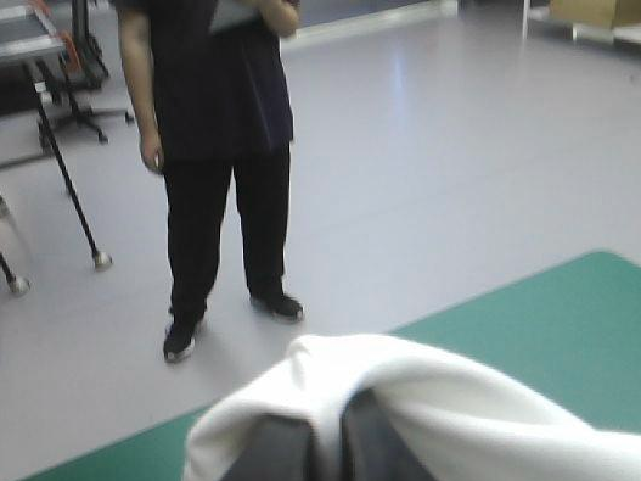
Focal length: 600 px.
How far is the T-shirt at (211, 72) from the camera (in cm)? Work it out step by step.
Actual span: about 35.4 cm
Endpoints: (154, 82), (280, 60)
Span in the image = sqrt((280 - 154)^2 + (82 - 60)^2) = 128 px
Distance from the camera = focal length * actual span / span in the image = 600 * 35.4 / 128 = 165.9 cm
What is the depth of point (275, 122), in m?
1.751
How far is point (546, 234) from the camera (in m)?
2.521
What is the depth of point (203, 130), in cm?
164.4
